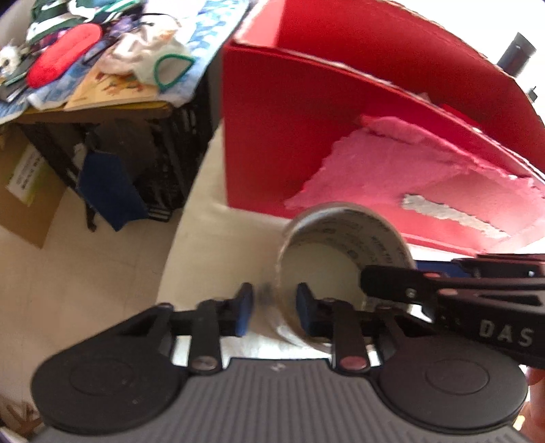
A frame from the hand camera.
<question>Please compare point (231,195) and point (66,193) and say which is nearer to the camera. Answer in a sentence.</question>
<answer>Point (231,195) is nearer.</answer>
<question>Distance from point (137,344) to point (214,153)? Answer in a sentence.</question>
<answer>The distance is about 18.1 centimetres.</answer>
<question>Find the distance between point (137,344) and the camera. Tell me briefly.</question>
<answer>Roughly 6.1 centimetres.</answer>
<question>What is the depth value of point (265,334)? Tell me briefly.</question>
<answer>Around 15.9 centimetres.</answer>
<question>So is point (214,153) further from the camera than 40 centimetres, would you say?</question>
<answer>Nope.</answer>
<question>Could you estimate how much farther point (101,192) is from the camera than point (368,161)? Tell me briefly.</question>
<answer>by 57.2 centimetres</answer>
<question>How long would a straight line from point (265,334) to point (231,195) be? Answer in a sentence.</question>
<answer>I get 9.7 centimetres.</answer>
